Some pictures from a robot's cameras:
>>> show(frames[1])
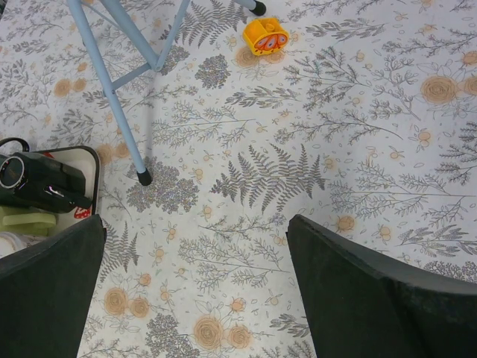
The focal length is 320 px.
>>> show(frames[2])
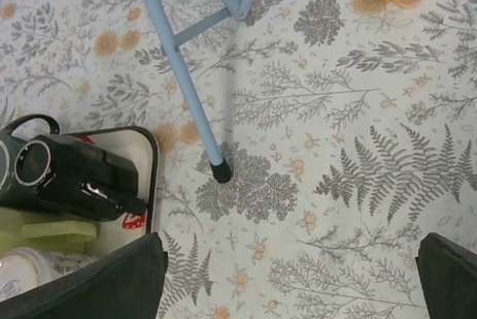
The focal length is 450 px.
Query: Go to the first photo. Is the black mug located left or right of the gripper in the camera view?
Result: Left.
